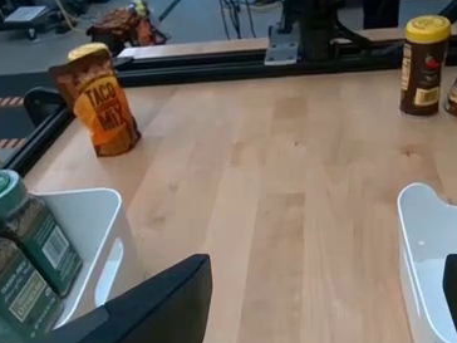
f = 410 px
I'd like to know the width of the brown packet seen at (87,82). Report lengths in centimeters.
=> 6.0 centimeters.
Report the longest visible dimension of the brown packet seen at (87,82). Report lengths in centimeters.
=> 11.7 centimeters.
